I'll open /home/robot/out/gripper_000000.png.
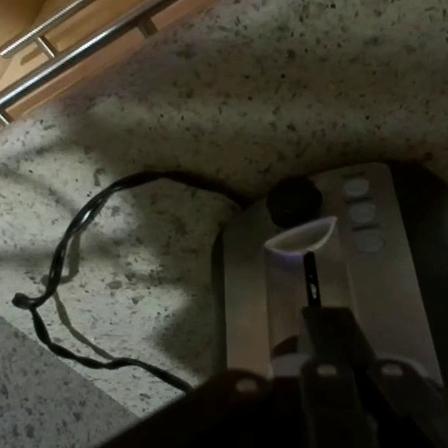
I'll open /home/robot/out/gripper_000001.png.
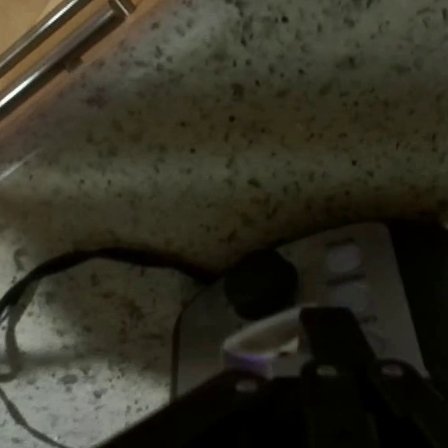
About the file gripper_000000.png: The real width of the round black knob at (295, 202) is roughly twenty-nine millimetres.
